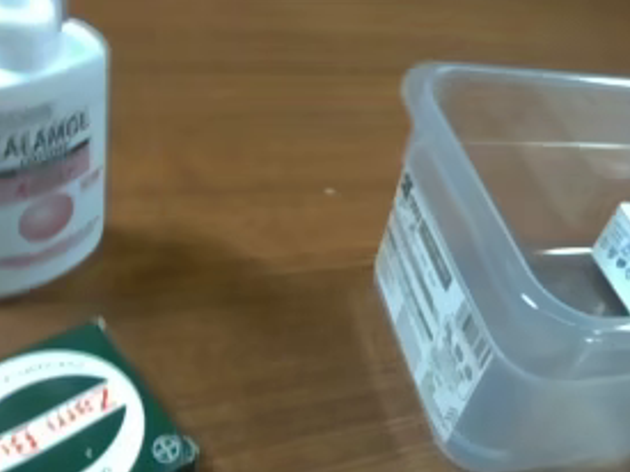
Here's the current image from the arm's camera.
The actual distance between the spot at 324,427 and the spot at 72,223 is close to 11.7 cm.
The distance from the camera to the spot at 601,166 is 33.4 cm.
Out of the spot at 72,223 and the spot at 562,276, closest to the camera is the spot at 72,223.
Of the spot at 567,333 and the spot at 324,427, the camera is closer to the spot at 567,333.
